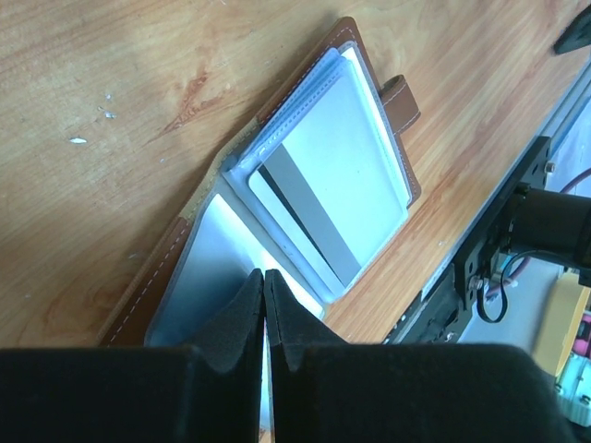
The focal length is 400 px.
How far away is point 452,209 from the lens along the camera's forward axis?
11.90 inches

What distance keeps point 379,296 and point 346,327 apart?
34mm

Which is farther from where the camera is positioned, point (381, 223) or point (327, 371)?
point (381, 223)

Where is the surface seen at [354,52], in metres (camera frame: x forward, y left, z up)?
(0.149, -0.021, 0.062)

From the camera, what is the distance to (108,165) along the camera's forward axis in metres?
0.108

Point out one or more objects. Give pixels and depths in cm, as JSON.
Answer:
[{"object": "white credit card", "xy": [335, 175], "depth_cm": 15.5}]

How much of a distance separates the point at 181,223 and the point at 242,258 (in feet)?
0.090

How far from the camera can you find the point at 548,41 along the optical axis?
367 mm

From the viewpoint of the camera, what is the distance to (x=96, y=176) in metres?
0.106

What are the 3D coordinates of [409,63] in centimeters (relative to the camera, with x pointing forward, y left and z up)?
(20.9, -5.8, 8.1)

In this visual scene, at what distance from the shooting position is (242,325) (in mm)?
90

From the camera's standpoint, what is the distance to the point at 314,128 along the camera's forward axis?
14.2 cm

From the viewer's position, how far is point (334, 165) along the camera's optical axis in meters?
0.153

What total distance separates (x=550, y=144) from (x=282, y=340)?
480 millimetres

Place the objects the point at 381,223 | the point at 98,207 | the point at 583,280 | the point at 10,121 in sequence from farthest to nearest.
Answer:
the point at 583,280 → the point at 381,223 → the point at 98,207 → the point at 10,121

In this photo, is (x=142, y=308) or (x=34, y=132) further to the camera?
(x=142, y=308)

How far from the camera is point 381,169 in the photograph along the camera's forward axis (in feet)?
0.562

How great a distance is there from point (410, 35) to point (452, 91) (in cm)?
6.5
